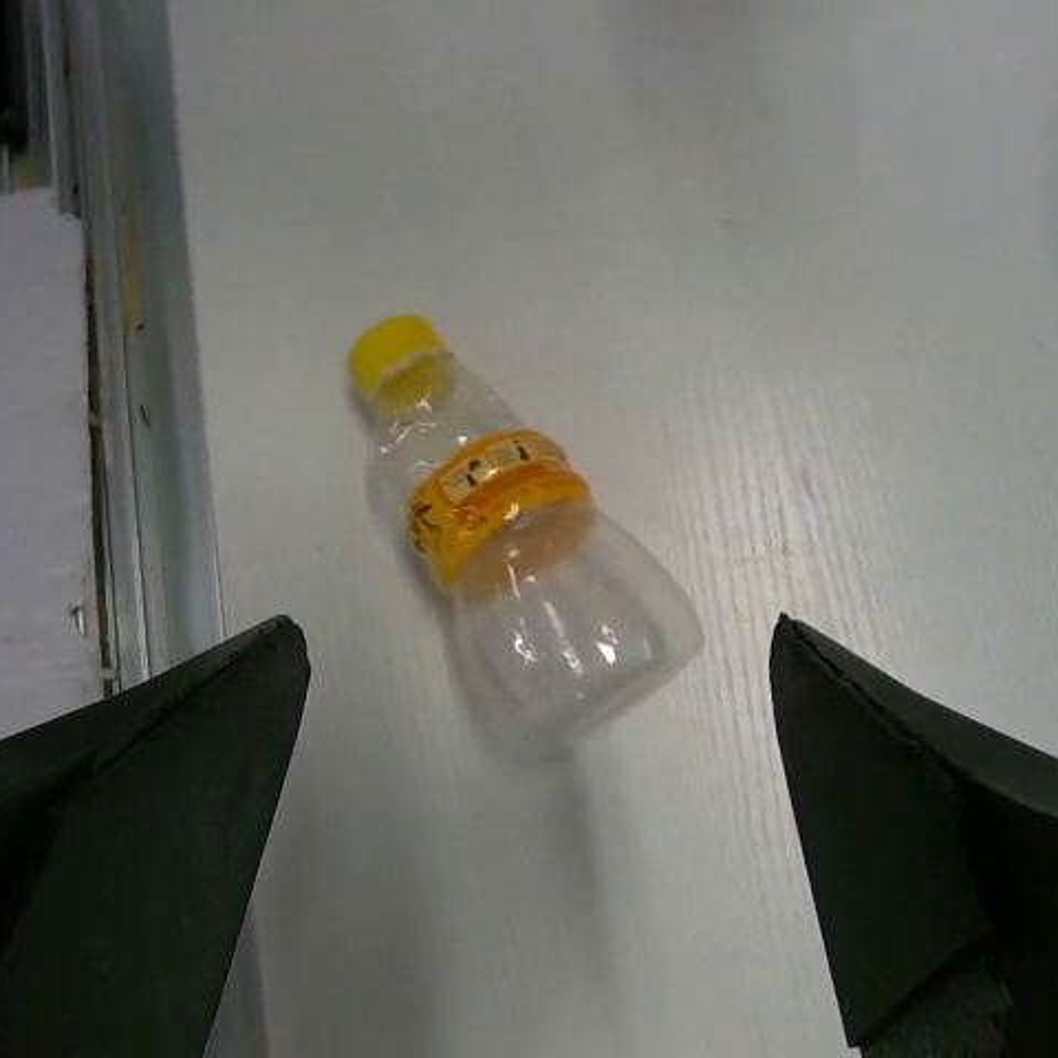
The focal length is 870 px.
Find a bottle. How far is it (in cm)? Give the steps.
Pixel: (569, 618)
Opposite edges: (349, 355), (624, 709)
Size in the image = sqrt((624 - 349)^2 + (709 - 355)^2) = 448 px
Actual size: about 14.8 cm
Distance = focal length * actual size / size in the image = 870 * 14.8 / 448 = 28.7 cm
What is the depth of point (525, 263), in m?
0.319
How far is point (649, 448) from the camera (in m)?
0.305
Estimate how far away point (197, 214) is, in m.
0.325
